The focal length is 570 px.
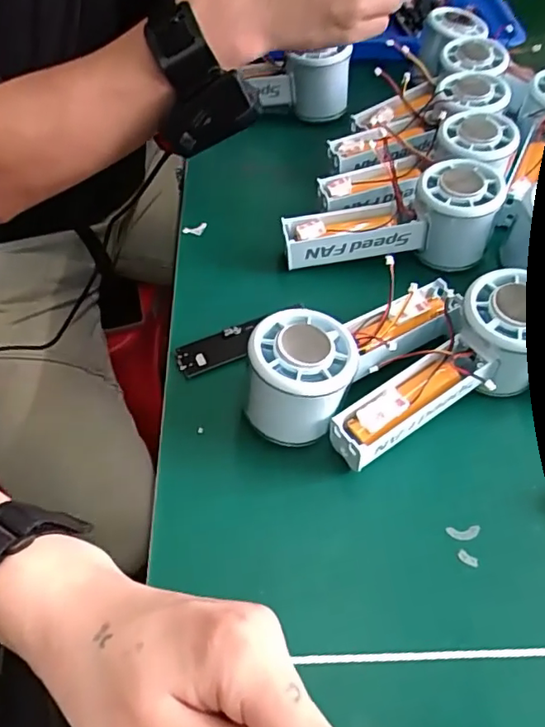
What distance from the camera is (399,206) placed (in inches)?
16.27

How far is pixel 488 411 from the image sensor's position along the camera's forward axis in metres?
0.353

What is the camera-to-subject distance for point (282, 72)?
507 mm

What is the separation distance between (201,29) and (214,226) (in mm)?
134

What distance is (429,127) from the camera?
472 millimetres

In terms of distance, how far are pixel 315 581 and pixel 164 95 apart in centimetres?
33.1

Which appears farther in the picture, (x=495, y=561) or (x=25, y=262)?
(x=25, y=262)

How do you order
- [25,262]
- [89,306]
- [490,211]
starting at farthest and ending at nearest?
[89,306] → [25,262] → [490,211]

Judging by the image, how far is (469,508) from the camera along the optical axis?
314 millimetres

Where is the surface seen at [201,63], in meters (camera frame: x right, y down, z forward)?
(-0.048, -0.204, 0.387)

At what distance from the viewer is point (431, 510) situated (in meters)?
0.312

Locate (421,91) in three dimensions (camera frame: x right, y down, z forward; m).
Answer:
(0.133, -0.243, 0.509)

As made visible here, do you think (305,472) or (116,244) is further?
(116,244)

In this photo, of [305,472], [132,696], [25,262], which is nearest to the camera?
[132,696]

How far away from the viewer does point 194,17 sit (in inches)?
14.77

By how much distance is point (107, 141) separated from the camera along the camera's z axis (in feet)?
1.345

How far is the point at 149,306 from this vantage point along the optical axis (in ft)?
2.627

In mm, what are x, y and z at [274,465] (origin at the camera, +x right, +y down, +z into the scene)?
(1, 58, 326)

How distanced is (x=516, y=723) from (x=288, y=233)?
1.015 feet

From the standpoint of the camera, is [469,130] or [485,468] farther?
[469,130]

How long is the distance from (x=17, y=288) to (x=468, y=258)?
0.461 m

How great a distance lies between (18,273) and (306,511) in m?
0.464

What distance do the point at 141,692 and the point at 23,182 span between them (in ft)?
1.213
